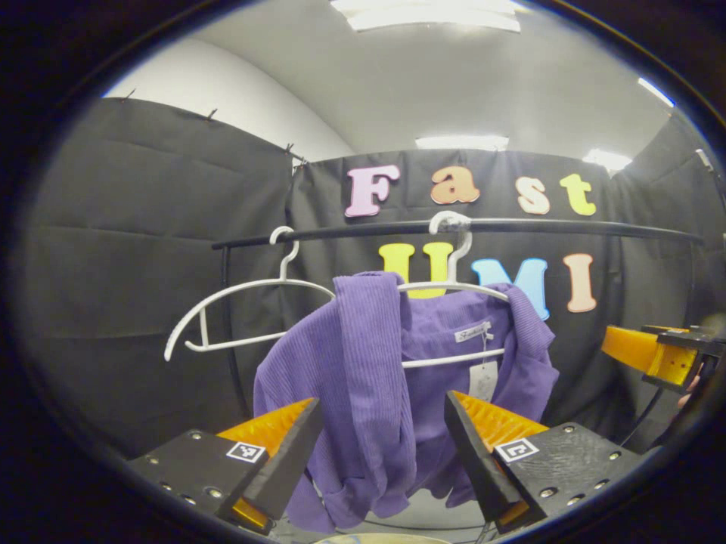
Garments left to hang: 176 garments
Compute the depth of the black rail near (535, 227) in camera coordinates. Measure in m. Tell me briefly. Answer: About 0.234 metres.
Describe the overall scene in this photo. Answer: A fisheye view shows a two-fingered gripper in front of a purple ribbed garment on a white hanger, with another white hanger beside it on a dark rail. Colourful letters are fixed to the black fabric backdrop, and bright ceiling lights shine above. Another orange-tipped gripper pokes in from the right.
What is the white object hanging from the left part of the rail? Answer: An empty clothes hanger
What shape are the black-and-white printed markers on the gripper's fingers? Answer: Square
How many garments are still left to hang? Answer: 176 garments
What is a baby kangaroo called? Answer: A joey
